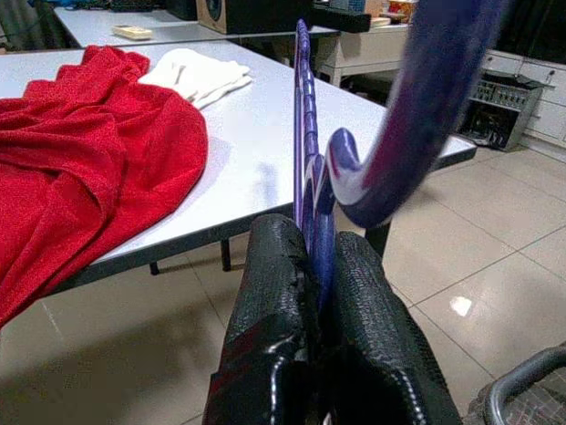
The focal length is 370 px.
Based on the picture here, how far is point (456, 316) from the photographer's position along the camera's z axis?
1.018 meters

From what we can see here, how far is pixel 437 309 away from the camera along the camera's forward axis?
40.56 inches

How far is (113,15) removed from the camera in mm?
1099

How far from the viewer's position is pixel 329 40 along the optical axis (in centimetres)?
103.5

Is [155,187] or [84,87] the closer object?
[155,187]

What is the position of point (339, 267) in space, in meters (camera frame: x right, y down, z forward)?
(0.011, 0.011, 0.072)

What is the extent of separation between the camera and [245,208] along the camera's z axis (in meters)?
0.313

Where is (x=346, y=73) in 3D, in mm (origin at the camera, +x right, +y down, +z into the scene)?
(194, -420, 1099)

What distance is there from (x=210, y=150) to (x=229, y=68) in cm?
28.9

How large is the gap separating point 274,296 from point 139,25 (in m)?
1.116

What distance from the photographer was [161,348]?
0.922 m

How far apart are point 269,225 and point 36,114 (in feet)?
1.184

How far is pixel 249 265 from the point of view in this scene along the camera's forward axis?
70mm

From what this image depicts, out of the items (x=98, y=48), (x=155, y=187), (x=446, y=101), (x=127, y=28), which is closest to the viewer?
(x=446, y=101)

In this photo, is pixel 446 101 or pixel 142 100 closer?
pixel 446 101

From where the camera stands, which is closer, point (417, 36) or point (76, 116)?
point (417, 36)

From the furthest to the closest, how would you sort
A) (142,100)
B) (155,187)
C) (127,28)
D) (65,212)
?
(127,28) → (142,100) → (155,187) → (65,212)

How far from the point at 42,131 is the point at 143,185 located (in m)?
0.094

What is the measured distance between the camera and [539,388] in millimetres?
496

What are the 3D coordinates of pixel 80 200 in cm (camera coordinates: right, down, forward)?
(-14.6, -0.9, 26.1)

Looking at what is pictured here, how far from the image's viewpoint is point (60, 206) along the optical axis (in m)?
0.250

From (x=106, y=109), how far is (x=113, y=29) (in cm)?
63.2

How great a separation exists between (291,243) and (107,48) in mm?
617
